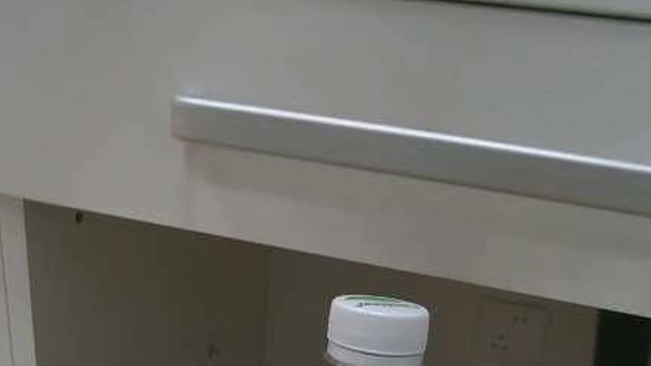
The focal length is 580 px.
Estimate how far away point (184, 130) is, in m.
0.26
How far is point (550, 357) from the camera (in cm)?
75.5
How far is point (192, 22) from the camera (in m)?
0.26
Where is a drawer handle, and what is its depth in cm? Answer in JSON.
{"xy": [433, 157], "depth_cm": 24.3}
